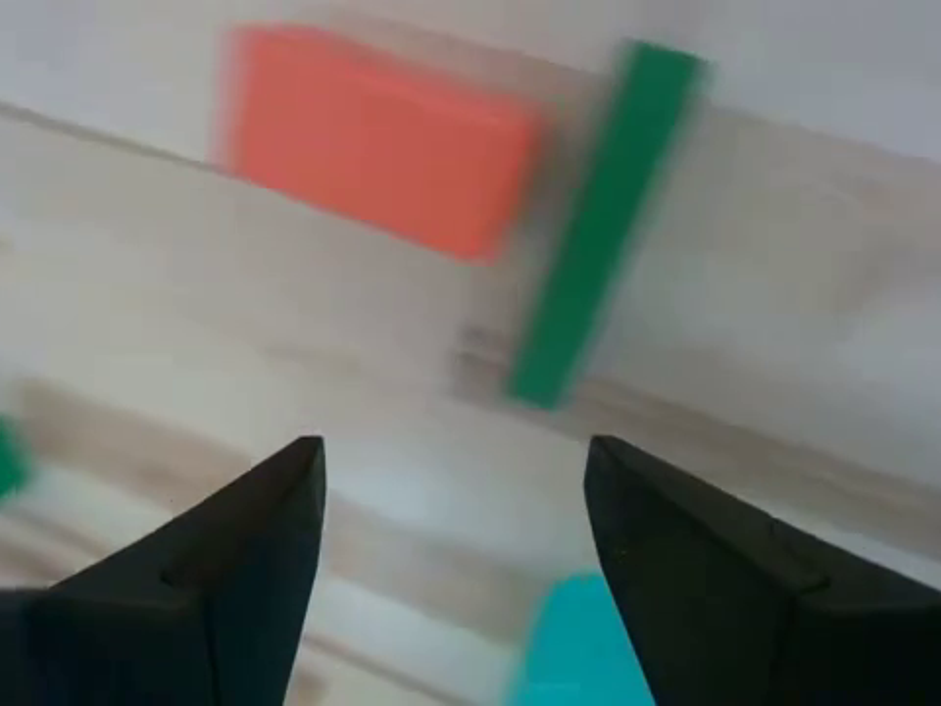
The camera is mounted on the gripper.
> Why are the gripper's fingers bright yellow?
The gripper's fingers are black, not yellow.
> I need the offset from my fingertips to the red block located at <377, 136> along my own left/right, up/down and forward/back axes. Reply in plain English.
Move 15mm left, 53mm up and 31mm forward.
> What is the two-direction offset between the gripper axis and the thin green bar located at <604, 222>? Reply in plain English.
That's 28mm right and 38mm up.
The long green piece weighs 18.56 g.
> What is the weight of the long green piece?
18.56 g
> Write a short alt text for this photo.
A blurry view from above of colorful blocks on a pale wood-grain surface, with a gripper's two fingers at the bottom.
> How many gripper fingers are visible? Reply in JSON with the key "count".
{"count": 2}
